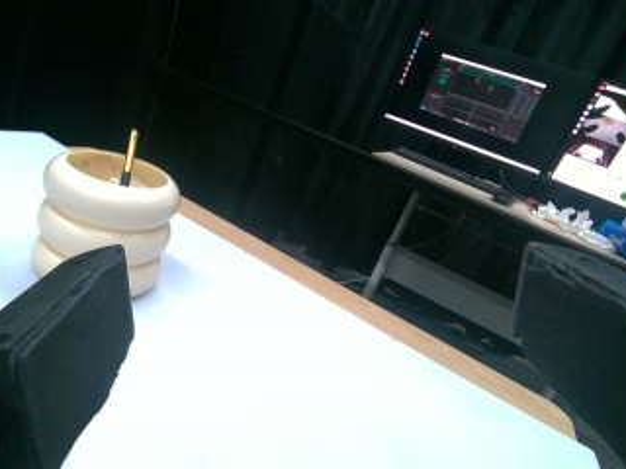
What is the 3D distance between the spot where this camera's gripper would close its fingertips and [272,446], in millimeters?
203

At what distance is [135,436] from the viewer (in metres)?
0.237

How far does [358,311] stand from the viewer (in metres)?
0.537

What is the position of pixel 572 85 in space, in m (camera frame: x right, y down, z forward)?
(0.860, -0.499, 1.467)

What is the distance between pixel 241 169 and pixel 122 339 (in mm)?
1656

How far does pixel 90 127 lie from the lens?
1.463 metres

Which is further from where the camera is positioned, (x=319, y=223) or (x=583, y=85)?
(x=319, y=223)

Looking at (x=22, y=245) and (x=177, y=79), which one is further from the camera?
(x=177, y=79)

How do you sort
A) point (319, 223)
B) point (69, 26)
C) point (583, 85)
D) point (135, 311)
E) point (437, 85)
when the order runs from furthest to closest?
point (319, 223), point (437, 85), point (583, 85), point (69, 26), point (135, 311)

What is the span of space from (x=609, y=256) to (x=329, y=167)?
4.570 ft

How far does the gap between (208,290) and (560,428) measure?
0.388m

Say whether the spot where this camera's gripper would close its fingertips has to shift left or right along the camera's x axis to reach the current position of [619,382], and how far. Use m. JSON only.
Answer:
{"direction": "right", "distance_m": 0.046}

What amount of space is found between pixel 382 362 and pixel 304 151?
1.794 m

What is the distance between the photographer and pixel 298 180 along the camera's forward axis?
224.7 centimetres

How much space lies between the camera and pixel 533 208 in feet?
4.660

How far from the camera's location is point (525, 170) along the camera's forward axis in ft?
5.128

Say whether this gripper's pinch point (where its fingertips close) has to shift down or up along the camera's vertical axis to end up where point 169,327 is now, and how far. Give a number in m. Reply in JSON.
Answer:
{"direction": "down", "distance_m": 0.068}

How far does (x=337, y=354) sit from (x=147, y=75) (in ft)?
4.447

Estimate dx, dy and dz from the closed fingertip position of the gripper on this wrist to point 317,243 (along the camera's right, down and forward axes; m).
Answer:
(0.022, 0.042, 2.249)

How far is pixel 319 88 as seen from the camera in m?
1.918

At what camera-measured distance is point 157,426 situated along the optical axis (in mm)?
248

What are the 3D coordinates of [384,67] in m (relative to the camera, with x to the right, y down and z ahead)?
(0.337, -0.797, 2.048)

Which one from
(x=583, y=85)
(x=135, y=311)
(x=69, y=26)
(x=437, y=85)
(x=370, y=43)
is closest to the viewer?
(x=135, y=311)

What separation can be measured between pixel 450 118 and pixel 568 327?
1.676m

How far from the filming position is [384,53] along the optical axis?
6.670 ft

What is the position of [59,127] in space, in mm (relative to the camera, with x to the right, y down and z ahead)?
(-842, -355, 1353)

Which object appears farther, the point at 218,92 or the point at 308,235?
the point at 308,235
